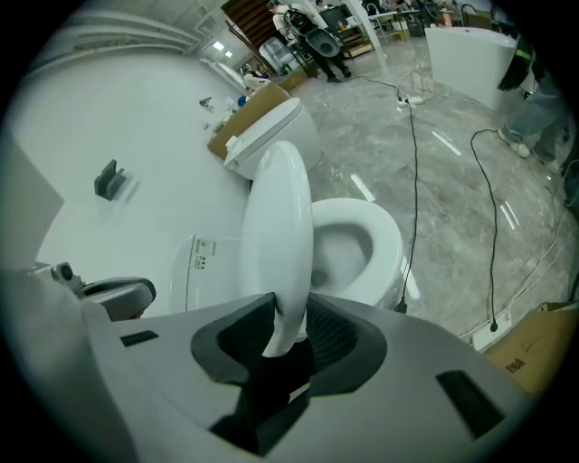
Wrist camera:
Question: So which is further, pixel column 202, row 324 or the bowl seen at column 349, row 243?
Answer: the bowl seen at column 349, row 243

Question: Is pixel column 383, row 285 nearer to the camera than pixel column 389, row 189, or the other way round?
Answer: pixel column 383, row 285

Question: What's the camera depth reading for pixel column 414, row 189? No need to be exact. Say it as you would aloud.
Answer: fifty-six centimetres

